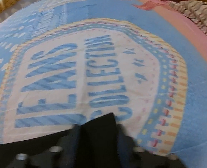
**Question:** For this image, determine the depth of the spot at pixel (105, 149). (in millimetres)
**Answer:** 104 millimetres

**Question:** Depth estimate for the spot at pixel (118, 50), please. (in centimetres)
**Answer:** 18.1 centimetres

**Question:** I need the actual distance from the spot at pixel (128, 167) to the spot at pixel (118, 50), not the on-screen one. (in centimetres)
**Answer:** 16.3 centimetres

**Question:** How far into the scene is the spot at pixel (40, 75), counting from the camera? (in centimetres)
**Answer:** 17.0 centimetres

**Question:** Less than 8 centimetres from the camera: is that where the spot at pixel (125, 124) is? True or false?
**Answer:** False

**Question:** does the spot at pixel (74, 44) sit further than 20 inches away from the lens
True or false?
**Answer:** False

